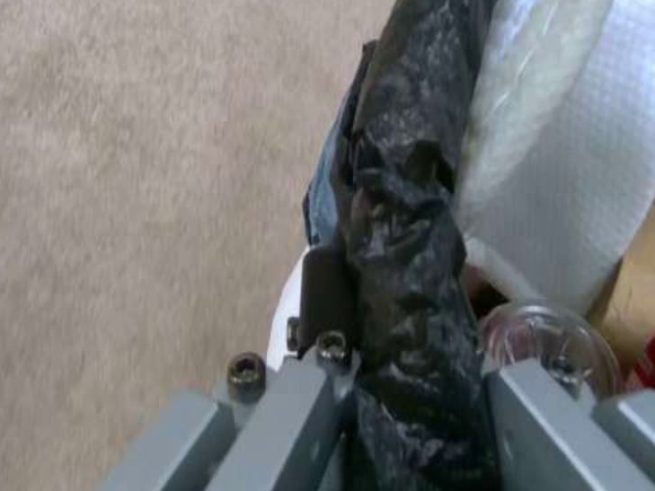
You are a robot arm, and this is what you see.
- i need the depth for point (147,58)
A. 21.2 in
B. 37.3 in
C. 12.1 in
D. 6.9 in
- A
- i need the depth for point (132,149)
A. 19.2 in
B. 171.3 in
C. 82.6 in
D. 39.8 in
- A
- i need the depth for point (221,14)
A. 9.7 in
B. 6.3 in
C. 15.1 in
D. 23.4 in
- D
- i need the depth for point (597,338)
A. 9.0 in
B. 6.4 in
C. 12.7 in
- B
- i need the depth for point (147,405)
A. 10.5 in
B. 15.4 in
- B
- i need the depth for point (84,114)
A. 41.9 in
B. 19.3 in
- B
